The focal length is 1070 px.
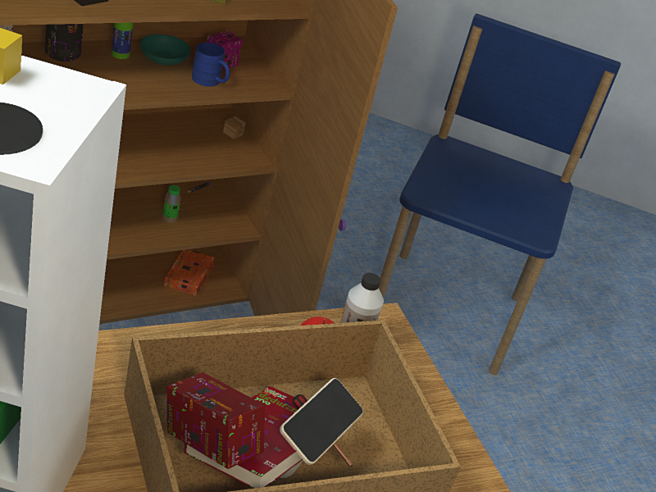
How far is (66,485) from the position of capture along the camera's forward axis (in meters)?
1.453

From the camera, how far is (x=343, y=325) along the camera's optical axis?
1657mm

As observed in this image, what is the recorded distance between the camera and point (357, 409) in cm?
156.9

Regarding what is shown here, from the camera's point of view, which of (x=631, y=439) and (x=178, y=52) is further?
(x=631, y=439)

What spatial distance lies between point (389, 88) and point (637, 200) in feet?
3.345

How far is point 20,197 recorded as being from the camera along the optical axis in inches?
47.46

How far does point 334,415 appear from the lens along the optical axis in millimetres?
1539

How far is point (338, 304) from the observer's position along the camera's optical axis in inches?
125.44

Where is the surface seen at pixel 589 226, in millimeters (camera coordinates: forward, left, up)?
(3829, -934, 69)

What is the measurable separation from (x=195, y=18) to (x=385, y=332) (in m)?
1.081

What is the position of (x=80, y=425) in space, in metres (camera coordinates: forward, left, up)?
(1.437, 0.332, -0.241)

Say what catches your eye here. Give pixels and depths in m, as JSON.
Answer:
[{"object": "box", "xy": [216, 419], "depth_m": 1.400}]

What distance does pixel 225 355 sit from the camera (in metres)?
1.613

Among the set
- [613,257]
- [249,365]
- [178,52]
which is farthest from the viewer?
[613,257]

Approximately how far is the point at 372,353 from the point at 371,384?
2.03 inches

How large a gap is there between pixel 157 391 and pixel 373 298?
0.381 meters

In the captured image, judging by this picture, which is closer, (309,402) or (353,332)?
(309,402)

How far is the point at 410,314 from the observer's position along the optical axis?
3221 millimetres
